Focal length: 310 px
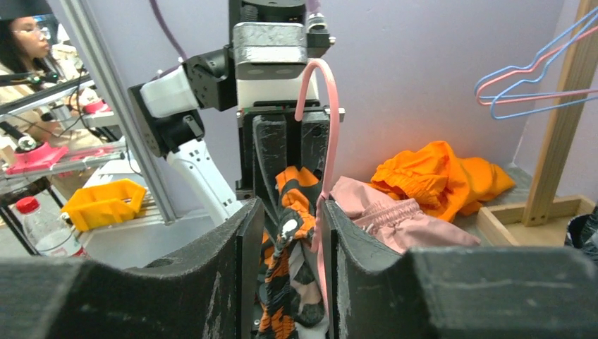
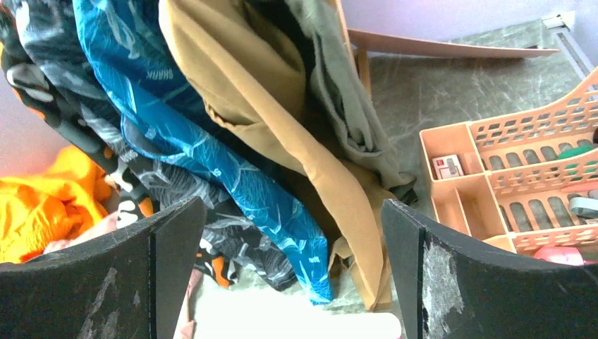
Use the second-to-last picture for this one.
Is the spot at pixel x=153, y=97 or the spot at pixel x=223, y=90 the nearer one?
spot at pixel x=223, y=90
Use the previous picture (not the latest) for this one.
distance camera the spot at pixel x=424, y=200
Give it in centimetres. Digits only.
69.4
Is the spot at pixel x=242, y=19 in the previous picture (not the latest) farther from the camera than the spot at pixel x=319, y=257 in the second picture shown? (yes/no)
No.
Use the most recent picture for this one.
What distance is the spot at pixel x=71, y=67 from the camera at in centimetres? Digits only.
25.8
